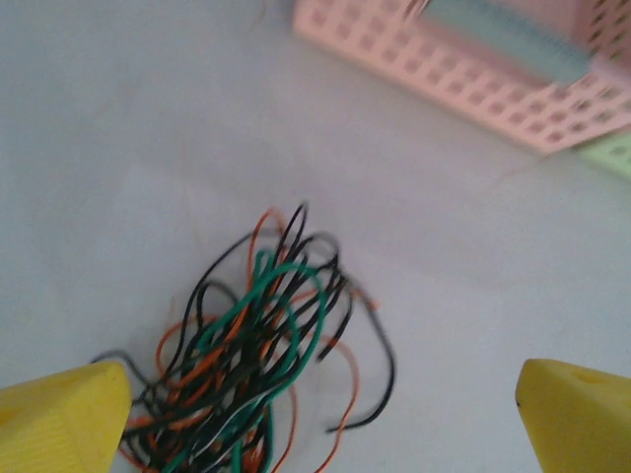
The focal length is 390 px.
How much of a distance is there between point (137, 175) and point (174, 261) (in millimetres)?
47

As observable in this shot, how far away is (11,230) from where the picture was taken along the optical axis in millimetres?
174

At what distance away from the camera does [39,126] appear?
0.184m

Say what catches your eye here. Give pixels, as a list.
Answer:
- cables (251, 345)

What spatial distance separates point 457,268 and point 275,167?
0.123 m

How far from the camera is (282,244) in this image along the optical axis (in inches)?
7.92

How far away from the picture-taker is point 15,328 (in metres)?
0.168

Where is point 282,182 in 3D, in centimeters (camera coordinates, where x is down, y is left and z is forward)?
(-2.9, 1.8, 21.2)

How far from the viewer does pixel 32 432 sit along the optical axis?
0.066 m

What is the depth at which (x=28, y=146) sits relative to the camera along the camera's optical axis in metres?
0.181

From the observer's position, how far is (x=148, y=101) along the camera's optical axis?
0.656 feet

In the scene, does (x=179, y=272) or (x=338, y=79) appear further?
(x=338, y=79)

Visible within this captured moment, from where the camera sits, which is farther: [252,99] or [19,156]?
[252,99]

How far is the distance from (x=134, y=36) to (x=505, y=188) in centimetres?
23.7

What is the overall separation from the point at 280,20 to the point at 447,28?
10.1 centimetres

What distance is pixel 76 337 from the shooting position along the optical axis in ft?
0.570

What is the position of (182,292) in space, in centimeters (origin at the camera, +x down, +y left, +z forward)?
(2.7, 6.5, 18.9)

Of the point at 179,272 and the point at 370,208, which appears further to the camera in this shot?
the point at 370,208
